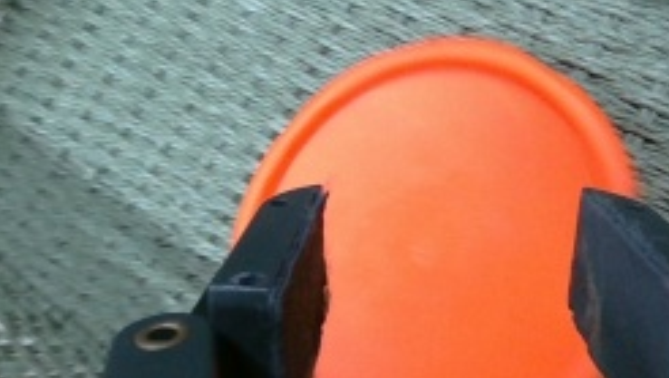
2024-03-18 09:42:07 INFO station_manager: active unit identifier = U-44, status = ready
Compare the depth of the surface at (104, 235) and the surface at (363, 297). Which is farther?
surface at (104, 235)
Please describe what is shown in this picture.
The picture shows a round orange object resembling a plate or shallow dish on a grey-green woven surface, with dark gripper fingers in the foreground.
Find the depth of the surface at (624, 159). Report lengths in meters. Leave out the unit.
0.173
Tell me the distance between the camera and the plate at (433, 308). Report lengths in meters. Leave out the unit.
0.191
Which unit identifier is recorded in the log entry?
The recorded unit identifier is U-44.
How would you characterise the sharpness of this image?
Blurry, with visible softness
